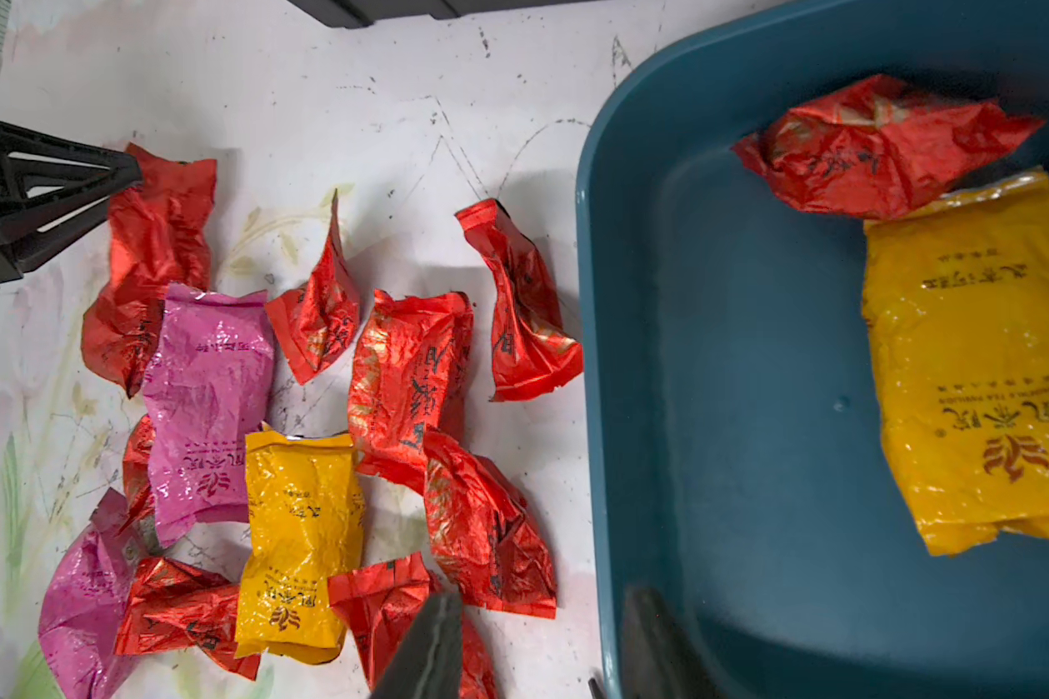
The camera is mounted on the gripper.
1. With pixel columns counted from the left edge, is the centre column minus the yellow-orange sachet at (989, 368)'s column negative or positive?
negative
2. If the camera pans steadily, which direction, left or right, keeps the shallow teal-blue plastic storage box at (714, 350) in view the longest?
right
